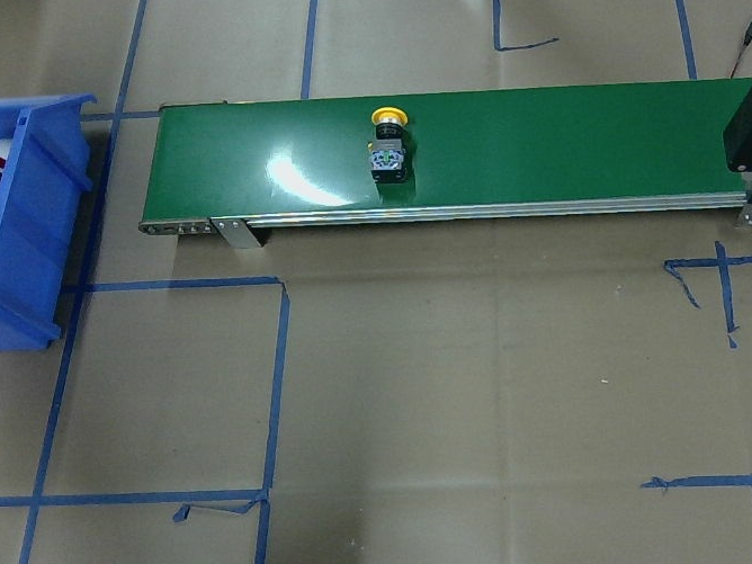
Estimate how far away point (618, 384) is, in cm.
82.7
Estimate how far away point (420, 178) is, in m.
0.863
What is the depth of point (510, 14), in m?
1.038
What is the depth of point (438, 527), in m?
0.770
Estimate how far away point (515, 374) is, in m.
0.833
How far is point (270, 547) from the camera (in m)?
0.774
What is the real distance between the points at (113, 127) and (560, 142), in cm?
56.9
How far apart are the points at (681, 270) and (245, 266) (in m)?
0.494
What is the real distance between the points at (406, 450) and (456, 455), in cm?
5.1
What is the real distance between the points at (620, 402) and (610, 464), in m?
0.066
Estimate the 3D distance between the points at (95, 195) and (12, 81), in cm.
23.9
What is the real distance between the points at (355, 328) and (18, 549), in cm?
40.0
